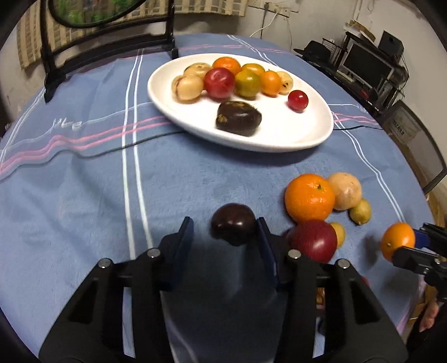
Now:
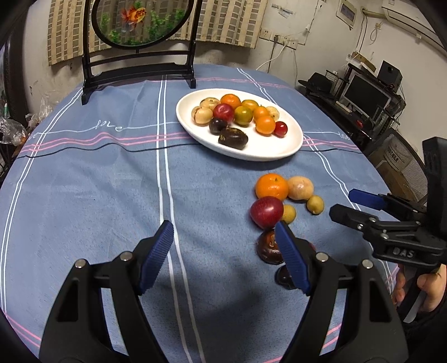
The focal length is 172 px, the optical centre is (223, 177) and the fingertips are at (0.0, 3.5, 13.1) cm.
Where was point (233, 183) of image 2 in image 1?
[249, 194]
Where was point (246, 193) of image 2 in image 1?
[270, 209]
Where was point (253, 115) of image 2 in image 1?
[260, 84]
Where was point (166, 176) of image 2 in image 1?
[138, 195]
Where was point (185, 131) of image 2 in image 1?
[162, 114]
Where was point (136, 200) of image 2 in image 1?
[94, 253]
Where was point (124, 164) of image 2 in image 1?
[74, 184]
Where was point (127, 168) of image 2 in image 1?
[78, 192]
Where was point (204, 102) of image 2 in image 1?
[190, 70]
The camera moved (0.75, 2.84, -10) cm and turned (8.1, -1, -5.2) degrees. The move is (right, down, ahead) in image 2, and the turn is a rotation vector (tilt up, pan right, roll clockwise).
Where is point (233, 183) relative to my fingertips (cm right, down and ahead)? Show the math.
In image 1: (249, 194)
Lens distortion: small
Corrected for the turn = (249, 194) rotated by (-8.1, 1, 5.2) degrees = (250, 222)
Parallax in y = 222 - 183 = 39 px
Pixels from centre = 222 - 177 = 45 px
Depth = (focal length · move down - pixels from centre · move ahead) / parallax = (172 · 2.84 - 45 · (-10)) / 39 = (488.48 - (-450)) / 39 = 938.48 / 39 = 24.1 cm
Right of the camera = (x - centre x) · depth / focal length = (233 - 223) · 24.1 / 172 = 1.4 cm
Down from the camera = (y - centre y) · depth / focal length = (183 - 177) · 24.1 / 172 = 0.8 cm
From the fingertips = (right, down, depth) - fingertips = (1.4, 0.8, 24.1) - (0.0, 3.5, 13.1) = (1.4, -2.7, 11.0) cm
Between the fingers? no
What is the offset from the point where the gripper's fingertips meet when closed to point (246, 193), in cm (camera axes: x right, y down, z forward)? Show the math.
In image 1: (270, 209)
Lens distortion: small
Corrected for the turn = (270, 209) rotated by (-8.1, 1, 5.2) degrees = (271, 240)
Parallax in y = 240 - 193 = 47 px
Pixels from centre = 240 - 177 = 63 px
Depth = (focal length · move down - pixels from centre · move ahead) / parallax = (172 · 2.84 - 63 · (-10)) / 47 = (488.48 - (-630)) / 47 = 1118.48 / 47 = 23.8 cm
Right of the camera = (x - centre x) · depth / focal length = (246 - 223) · 23.8 / 172 = 3.2 cm
Down from the camera = (y - centre y) · depth / focal length = (193 - 177) · 23.8 / 172 = 2.2 cm
From the fingertips = (right, down, depth) - fingertips = (3.2, 2.2, 23.8) - (0.0, 3.5, 13.1) = (3.2, -1.3, 10.7) cm
Between the fingers? no
